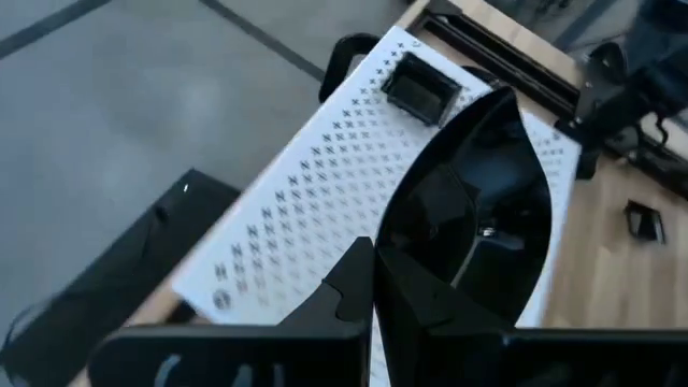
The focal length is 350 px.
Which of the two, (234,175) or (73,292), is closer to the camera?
(73,292)

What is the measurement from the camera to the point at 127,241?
641 mm

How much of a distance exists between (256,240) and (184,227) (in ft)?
1.680

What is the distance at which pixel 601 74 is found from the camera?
632mm

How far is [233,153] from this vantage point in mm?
1312

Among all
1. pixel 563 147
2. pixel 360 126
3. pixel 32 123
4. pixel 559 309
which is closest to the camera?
pixel 360 126

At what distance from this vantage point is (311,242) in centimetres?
23.7

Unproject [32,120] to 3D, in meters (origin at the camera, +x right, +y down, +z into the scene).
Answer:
(-1.087, -0.263, 1.193)

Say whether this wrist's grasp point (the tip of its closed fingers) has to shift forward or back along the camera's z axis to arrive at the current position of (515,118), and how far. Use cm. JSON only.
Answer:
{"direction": "forward", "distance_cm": 2.0}

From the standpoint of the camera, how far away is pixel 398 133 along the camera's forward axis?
296mm

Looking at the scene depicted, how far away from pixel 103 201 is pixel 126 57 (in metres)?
0.628

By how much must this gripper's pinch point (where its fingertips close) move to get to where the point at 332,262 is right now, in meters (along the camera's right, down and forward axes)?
(-0.019, 0.025, 0.125)

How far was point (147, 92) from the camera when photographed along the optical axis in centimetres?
133.7

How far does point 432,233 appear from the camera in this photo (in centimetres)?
12.4

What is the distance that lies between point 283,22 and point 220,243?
1.675 metres

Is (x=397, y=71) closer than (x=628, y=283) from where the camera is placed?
Yes

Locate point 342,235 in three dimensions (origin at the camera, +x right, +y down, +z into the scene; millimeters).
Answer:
(-3, 27, 245)

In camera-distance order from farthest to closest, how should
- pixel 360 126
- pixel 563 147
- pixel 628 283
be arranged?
1. pixel 628 283
2. pixel 563 147
3. pixel 360 126

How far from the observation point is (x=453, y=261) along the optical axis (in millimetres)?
128

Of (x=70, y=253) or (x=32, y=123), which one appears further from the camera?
(x=32, y=123)

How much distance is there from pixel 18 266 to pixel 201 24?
1.156 m

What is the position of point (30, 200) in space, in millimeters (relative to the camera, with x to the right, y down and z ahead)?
(-997, 12, 1086)

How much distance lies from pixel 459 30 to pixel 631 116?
0.318 meters

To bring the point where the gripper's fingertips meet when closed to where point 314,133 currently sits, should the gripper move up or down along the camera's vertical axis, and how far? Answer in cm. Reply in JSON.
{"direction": "up", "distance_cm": 6.8}

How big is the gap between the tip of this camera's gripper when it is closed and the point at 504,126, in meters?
0.070

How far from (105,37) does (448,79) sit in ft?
5.292

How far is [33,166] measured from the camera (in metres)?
1.131
